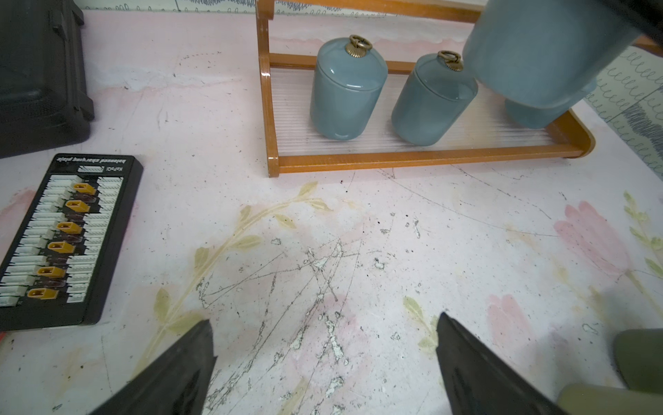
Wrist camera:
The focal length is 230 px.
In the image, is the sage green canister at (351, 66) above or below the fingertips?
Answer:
above
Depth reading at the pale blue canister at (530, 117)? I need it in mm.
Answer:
approximately 358 millimeters
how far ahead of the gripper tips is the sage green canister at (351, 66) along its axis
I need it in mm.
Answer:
approximately 191 millimeters
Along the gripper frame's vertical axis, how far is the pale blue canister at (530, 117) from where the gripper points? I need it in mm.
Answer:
up 34 millimeters
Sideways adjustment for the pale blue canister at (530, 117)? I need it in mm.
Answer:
right 314 millimeters
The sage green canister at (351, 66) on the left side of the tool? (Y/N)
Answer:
N
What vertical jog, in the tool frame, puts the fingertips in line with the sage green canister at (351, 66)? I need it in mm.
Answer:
up 95 millimeters
